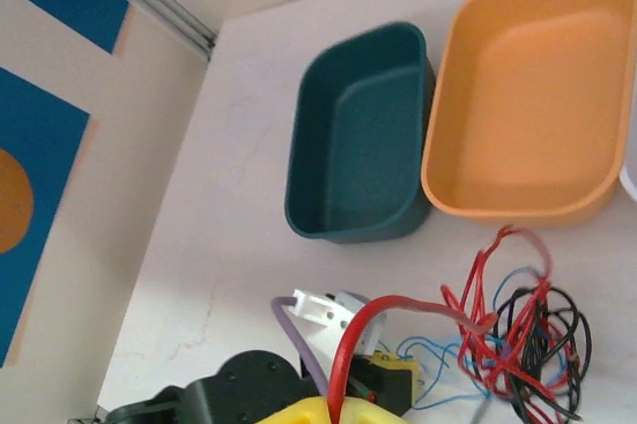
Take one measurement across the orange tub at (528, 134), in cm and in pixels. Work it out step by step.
Real size ≈ 16.9 cm
Edge pixels: (437, 86), (629, 110)
Apparent size = √((629 - 437)² + (110 - 86)²) = 193 px
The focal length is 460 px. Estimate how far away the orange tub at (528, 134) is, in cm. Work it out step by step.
Distance from the camera = focal length × real size / apparent size = 460 × 16.9 / 193 = 40.3 cm
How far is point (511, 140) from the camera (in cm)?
45.0
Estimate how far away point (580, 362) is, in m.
0.370
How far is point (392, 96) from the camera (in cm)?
55.0
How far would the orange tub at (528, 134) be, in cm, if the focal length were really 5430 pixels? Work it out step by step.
Distance from the camera = focal length × real size / apparent size = 5430 × 16.9 / 193 = 475.5 cm
